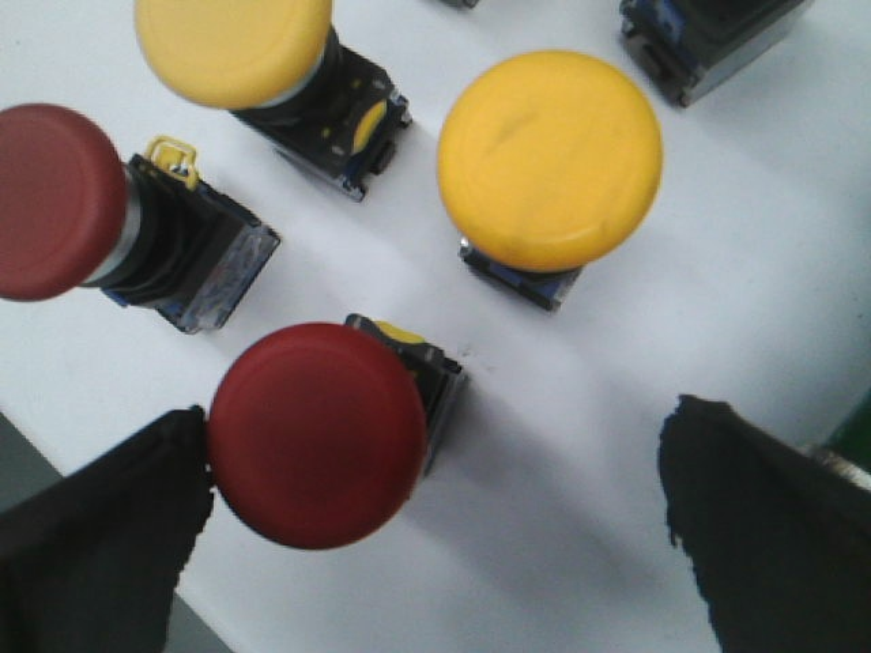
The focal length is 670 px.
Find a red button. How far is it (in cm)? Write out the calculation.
Pixel: (319, 422)
Edge pixels: (317, 324), (317, 547)
Apparent span = 547 − 324 = 223 px
Real span ≈ 3.7 cm
Distance = focal length × real span ÷ apparent span = 670 × 3.7 ÷ 223 = 11.1 cm
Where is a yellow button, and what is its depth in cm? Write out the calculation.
Pixel: (551, 143)
Edge pixels: (470, 239), (629, 81)
Apparent span = √((629 − 470)² + (239 − 81)²) = 224 px
Real span ≈ 3.7 cm
Distance = focal length × real span ÷ apparent span = 670 × 3.7 ÷ 224 = 11.1 cm
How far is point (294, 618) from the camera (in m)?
0.18
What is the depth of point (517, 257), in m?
0.11
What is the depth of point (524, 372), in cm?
18.2
